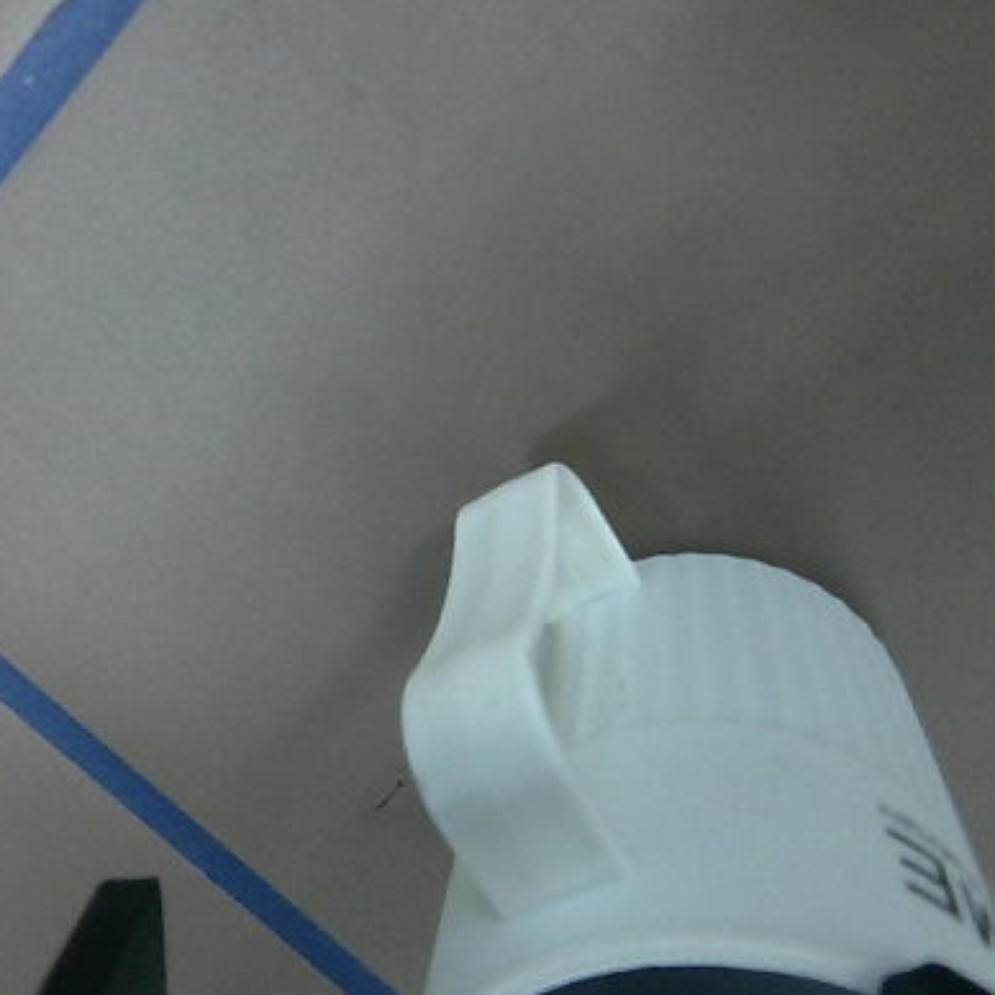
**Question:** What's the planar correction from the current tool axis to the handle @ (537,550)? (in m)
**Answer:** 0.004 m right and 0.047 m up

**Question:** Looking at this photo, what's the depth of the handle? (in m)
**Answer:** 0.167 m

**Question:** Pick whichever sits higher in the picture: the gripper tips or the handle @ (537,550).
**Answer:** the handle @ (537,550)

